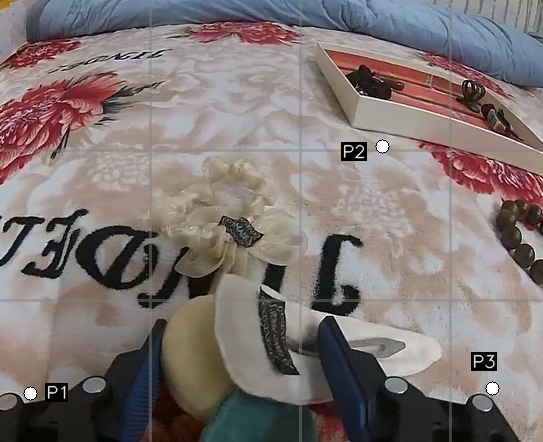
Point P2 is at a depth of 272mm.
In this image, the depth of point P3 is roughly 117mm.
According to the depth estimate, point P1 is 92mm from the camera.
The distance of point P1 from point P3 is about 229mm.
